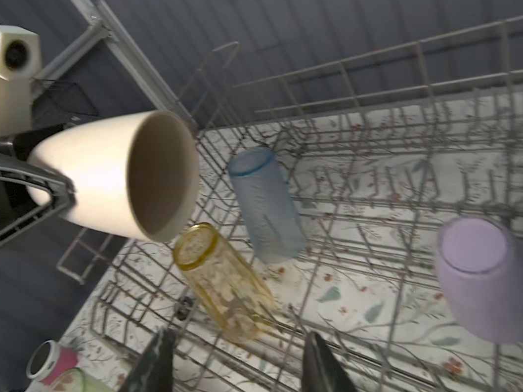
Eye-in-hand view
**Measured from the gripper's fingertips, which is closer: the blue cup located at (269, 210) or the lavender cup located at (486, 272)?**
lavender cup

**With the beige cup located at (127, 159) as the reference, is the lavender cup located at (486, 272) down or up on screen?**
down

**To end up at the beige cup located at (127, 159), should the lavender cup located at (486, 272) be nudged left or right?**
left

